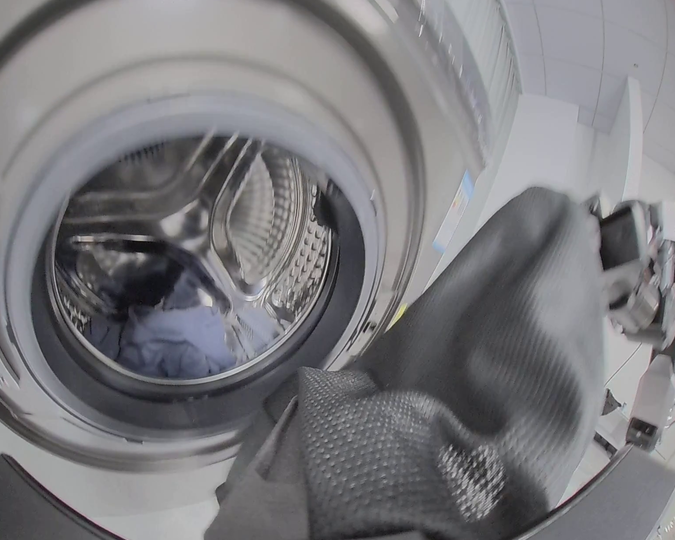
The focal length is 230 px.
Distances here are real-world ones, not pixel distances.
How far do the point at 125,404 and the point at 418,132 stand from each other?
392mm

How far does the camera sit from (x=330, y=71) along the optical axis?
117mm

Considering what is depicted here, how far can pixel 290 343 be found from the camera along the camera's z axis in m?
0.320

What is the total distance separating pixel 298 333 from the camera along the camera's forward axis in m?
0.320

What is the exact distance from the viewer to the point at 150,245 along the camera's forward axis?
0.319 m

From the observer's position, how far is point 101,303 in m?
0.304

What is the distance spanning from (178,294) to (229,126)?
46.4 centimetres

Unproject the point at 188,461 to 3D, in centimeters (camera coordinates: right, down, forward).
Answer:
(-18.5, 25.0, 20.0)

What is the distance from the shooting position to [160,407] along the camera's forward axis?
0.191m

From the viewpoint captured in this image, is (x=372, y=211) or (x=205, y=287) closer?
(x=372, y=211)

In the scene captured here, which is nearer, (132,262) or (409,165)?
(409,165)

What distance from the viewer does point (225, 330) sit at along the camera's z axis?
0.426m

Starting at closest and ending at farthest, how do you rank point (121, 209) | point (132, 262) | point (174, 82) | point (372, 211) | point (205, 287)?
point (174, 82), point (372, 211), point (121, 209), point (132, 262), point (205, 287)

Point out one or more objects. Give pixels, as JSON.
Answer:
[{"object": "steel drum", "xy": [259, 200]}]

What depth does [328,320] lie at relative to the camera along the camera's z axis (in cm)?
29.1

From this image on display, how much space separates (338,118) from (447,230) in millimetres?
246

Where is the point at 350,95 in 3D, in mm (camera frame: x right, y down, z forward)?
(12, -119, 134)

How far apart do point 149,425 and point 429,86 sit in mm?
421
